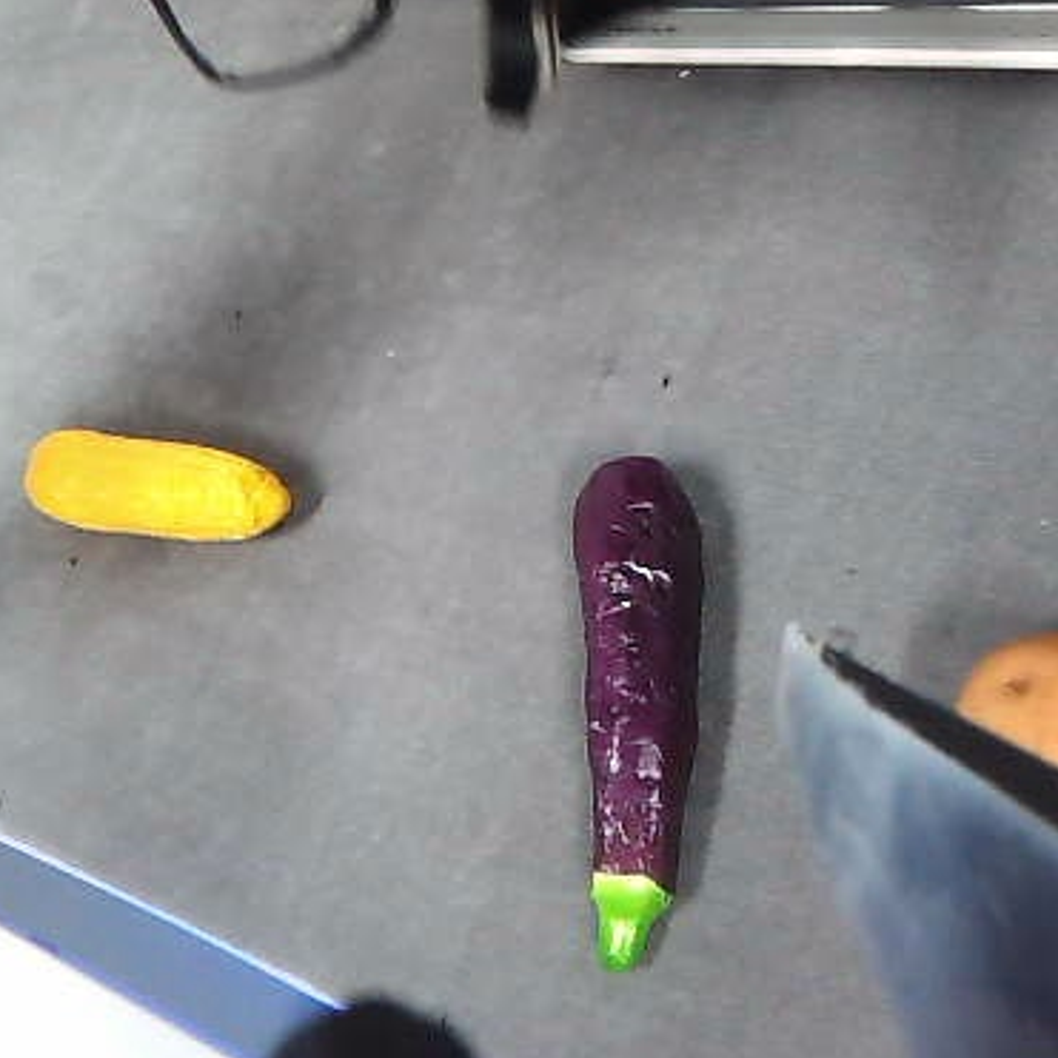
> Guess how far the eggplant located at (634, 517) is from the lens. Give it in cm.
about 43.8 centimeters
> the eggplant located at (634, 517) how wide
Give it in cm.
about 3.5 centimeters
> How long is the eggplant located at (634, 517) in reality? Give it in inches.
about 5.9 inches
